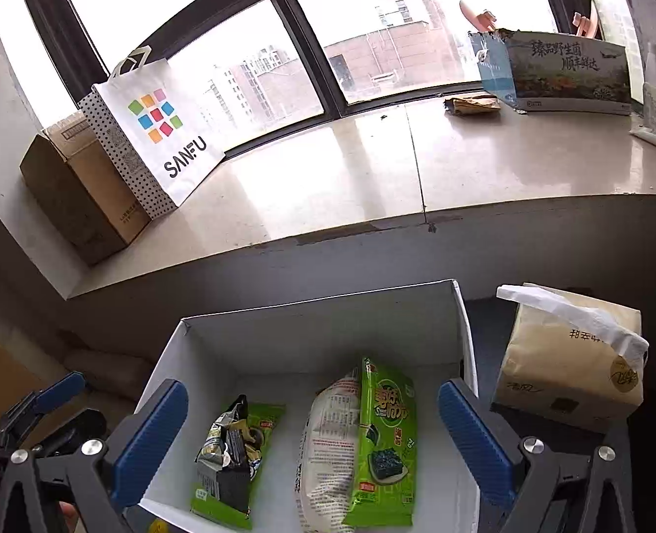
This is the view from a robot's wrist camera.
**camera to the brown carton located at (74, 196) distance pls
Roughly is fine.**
Approximately 53 centimetres.

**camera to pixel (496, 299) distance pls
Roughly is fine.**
Approximately 33 centimetres.

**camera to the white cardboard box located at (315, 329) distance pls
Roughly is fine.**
Approximately 28 centimetres.

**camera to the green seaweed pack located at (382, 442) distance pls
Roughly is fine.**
Approximately 21 centimetres.

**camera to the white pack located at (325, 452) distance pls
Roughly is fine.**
Approximately 21 centimetres.

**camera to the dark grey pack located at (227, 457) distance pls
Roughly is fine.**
Approximately 22 centimetres.

